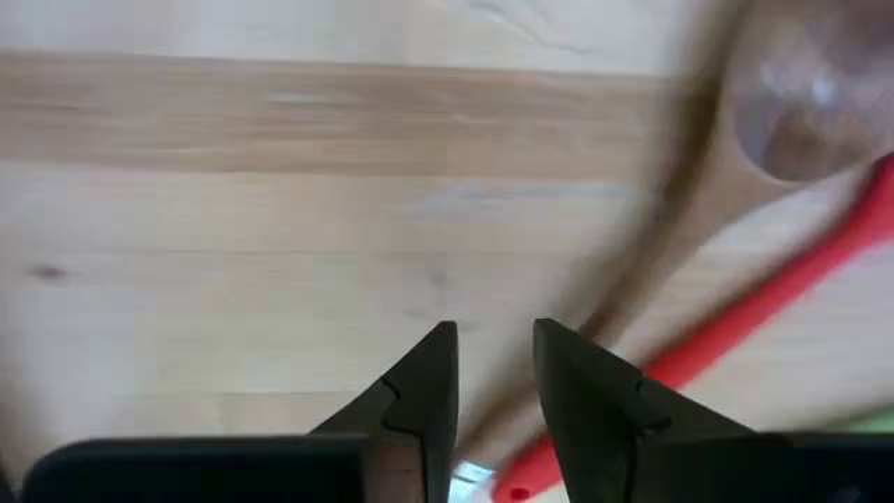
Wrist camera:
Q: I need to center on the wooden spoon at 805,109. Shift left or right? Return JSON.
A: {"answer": "right"}
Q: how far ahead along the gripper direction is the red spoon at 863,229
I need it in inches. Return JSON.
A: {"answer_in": 1.0}
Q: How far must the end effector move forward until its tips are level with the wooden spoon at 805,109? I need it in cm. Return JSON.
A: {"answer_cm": 2.0}
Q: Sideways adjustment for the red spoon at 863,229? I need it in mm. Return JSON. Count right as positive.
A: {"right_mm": 107}
